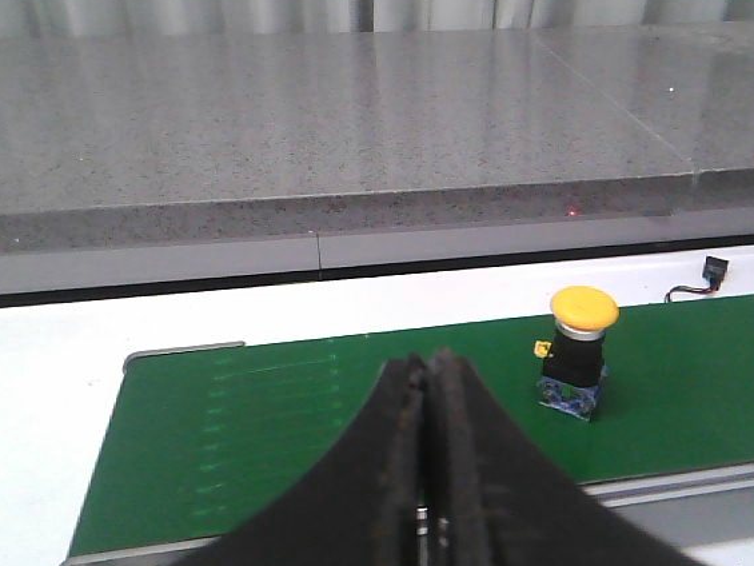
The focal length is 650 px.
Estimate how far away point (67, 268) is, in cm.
60.5
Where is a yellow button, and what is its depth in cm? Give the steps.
Pixel: (582, 307)
Edge pixels: (551, 308), (617, 308)
Apparent size = 617 - 551 = 66 px
Actual size: about 3.7 cm
Distance = focal length * actual size / apparent size = 650 * 3.7 / 66 = 36.4 cm
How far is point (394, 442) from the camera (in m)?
0.086
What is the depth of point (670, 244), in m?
0.706
